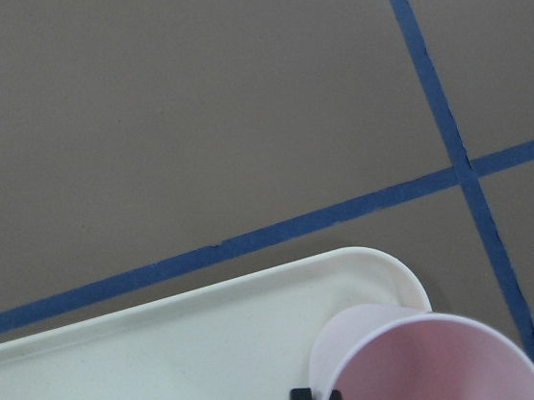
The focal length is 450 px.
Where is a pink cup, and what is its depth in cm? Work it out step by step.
Position in the image: (481, 362)
Opposite edges: (312, 353), (522, 353)
Span in the image = 522 - 312 = 210 px
Real span: about 9.0 cm
Depth = focal length * real span / span in the image = 450 * 9.0 / 210 = 19.3 cm
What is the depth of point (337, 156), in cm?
23.4
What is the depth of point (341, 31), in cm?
24.5
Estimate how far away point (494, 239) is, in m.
0.23
